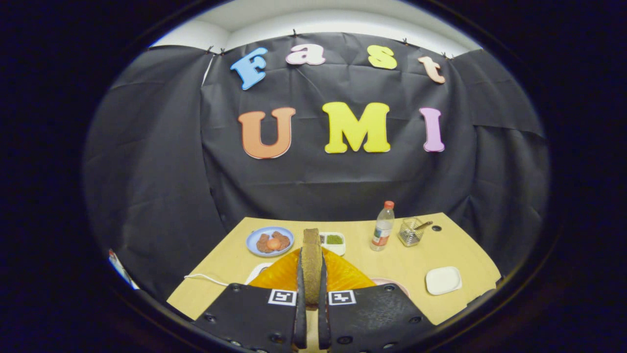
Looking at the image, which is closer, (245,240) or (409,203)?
(245,240)

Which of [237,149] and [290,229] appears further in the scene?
[237,149]

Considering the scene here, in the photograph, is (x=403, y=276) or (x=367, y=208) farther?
(x=367, y=208)

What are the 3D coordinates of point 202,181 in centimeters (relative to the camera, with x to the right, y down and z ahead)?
(-66.0, 1.1, 72.6)

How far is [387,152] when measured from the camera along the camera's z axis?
2.632ft

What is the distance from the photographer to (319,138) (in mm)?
797

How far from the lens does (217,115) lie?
712 millimetres

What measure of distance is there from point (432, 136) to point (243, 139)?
3.628 ft

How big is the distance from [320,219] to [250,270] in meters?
0.544

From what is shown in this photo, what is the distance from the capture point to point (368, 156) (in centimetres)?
81.5

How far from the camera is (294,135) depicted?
0.790 metres

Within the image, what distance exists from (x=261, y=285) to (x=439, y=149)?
1083mm

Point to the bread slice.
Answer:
(311, 257)

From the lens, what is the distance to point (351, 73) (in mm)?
675

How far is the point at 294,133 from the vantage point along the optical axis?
2.585 feet

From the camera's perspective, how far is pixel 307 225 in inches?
29.00

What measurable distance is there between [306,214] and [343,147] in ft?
1.540

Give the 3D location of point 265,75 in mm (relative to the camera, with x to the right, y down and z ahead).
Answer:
(-314, -715, 696)
